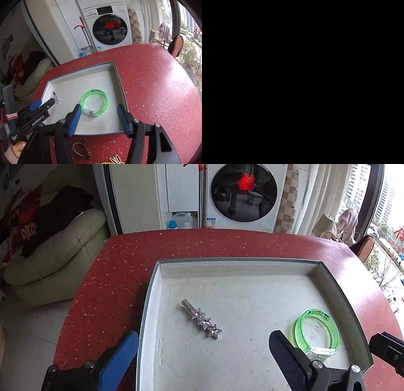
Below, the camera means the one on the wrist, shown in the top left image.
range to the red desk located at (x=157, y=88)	0.178 m
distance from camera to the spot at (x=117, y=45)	1.063 m
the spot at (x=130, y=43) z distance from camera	1.021 m
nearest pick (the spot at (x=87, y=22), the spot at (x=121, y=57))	the spot at (x=121, y=57)
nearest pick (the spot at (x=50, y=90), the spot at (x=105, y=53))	the spot at (x=50, y=90)
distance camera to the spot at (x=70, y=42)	0.889 m
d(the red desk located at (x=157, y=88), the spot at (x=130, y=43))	1.134 m
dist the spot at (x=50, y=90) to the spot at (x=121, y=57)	0.341 m
